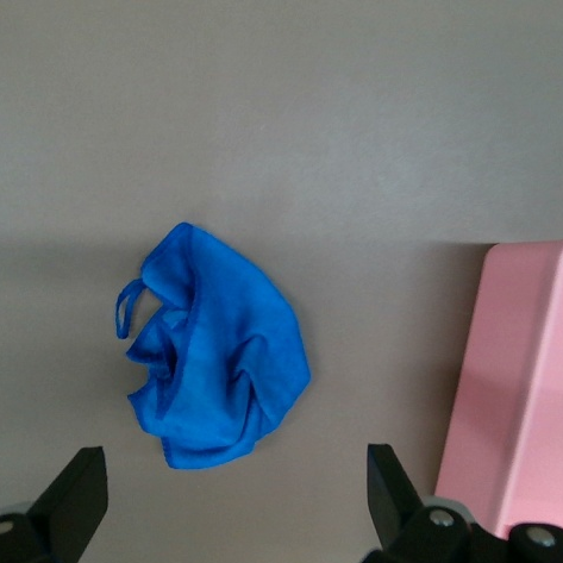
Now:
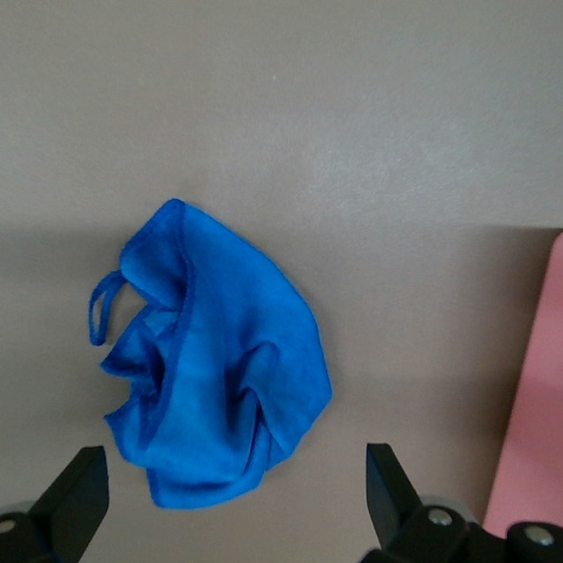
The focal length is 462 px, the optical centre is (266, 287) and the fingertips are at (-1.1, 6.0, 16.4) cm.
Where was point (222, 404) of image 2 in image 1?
[223, 383]
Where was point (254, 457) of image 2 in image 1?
[248, 427]
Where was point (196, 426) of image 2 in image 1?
[203, 399]
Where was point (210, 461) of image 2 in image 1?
[213, 426]
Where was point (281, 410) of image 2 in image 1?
[269, 389]
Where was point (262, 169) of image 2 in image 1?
[253, 198]
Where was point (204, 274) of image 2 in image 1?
[208, 281]
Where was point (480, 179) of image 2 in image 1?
[426, 205]
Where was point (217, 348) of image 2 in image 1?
[218, 338]
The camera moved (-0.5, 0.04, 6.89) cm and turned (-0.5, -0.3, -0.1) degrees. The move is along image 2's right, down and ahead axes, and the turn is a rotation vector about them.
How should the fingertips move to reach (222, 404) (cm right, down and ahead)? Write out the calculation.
In image 1: (223, 383)
Lens distortion: small
Corrected for the turn = (223, 383) rotated by (0.5, 0.3, 0.1) degrees = (225, 379)
Disparity in y = 379 - 404 = -25 px
Pixels from centre = 379 - 287 = 92 px
Depth = (focal length * move down - pixels from centre * move ahead) / disparity = (462 * 0.04 - 92 * 6.89) / (-25) = (18.48 - 633.88) / (-25) = -615.4 / (-25) = 24.6 cm
Right of the camera = (x - centre x) * depth / focal length = (222 - 266) * 24.6 / 462 = -2.3 cm
Down from the camera = (y - centre y) * depth / focal length = (404 - 287) * 24.6 / 462 = 6.2 cm
Offset = (right, down, depth) - fingertips = (-2.3, 6.2, 24.6) - (-1.1, 6.0, 16.4) = (-1.2, 0.2, 8.2) cm
Would closing now pinch that exact spot? no
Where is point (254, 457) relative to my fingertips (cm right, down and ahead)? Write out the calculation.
In image 1: (248, 427)
Lens distortion: small
Corrected for the turn = (248, 427) rotated by (0.5, 0.3, 0.1) degrees = (250, 423)
Disparity in y = 423 - 457 = -34 px
Pixels from centre = 423 - 287 = 136 px
Depth = (focal length * move down - pixels from centre * move ahead) / disparity = (462 * 0.04 - 136 * 6.89) / (-34) = (18.48 - 937.04) / (-34) = -918.56 / (-34) = 27.0 cm
Right of the camera = (x - centre x) * depth / focal length = (254 - 266) * 27.0 / 462 = -0.7 cm
Down from the camera = (y - centre y) * depth / focal length = (457 - 287) * 27.0 / 462 = 9.9 cm
Offset = (right, down, depth) - fingertips = (-0.7, 9.9, 27.0) - (-1.1, 6.0, 16.4) = (0.4, 3.9, 10.6) cm
Would closing now pinch that exact spot? no
